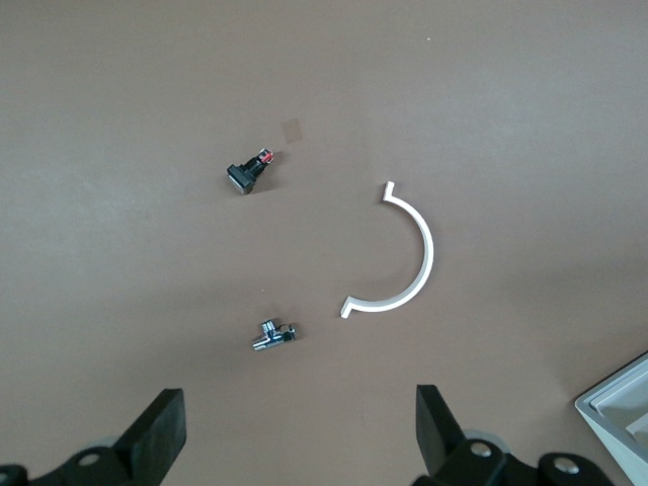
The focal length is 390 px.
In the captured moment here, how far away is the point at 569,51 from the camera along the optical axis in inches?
19.93

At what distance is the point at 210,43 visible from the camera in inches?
20.25

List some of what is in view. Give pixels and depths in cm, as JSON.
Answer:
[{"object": "black switch", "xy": [246, 171], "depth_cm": 49.6}]

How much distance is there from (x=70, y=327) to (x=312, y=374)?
14.06 inches

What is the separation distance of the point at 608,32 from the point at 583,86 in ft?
0.23

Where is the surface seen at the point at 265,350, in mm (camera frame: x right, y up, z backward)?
(-88, -148, -562)

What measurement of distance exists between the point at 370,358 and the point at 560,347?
0.888ft

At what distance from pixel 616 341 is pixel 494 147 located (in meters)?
0.33

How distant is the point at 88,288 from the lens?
55.7 cm

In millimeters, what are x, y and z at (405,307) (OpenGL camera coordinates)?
(110, -84, -550)

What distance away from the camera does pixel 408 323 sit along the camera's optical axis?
553 millimetres

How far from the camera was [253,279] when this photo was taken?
0.55 m

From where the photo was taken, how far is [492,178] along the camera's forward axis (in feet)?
1.73

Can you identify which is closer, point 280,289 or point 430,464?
point 430,464

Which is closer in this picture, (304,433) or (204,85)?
(204,85)

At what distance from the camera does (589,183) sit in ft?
1.72

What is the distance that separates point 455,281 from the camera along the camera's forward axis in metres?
0.55
